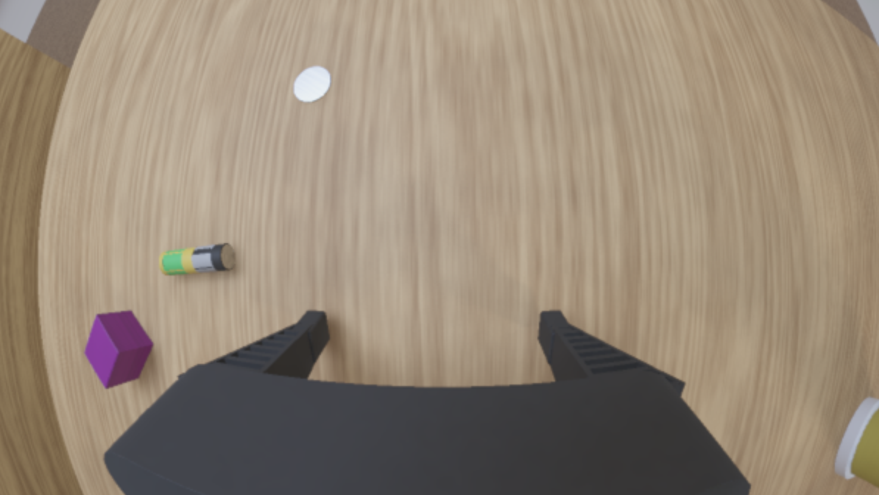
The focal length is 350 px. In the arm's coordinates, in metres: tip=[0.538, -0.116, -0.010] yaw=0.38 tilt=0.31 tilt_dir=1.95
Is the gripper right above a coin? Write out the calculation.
Coin: pixel (312, 84)
Where the gripper would land: (432, 325)
Offset right in the image ≈ -0.065 m
Offset up in the image ≈ 0.125 m
Image right, in the arm's axes = (cos(yaw), sin(yaw)) = (cos(0.38), sin(0.38)) = (0.929, 0.371)
Image up, in the arm's axes = (-sin(yaw), cos(yaw)) = (-0.371, 0.929)
Move = offset right × image right + offset up × image up = -0.065 × (0.929, 0.371) + 0.125 × (-0.371, 0.929) = (-0.107, 0.092) m
Goal = tip + move = (0.538, -0.116) + (-0.107, 0.092) = (0.431, -0.024) m
Distance to move = √((-0.107)² + 0.092²) = 0.141 m
Lined up (within 0.02 m)? 0.141 ≥ 0.02, so no
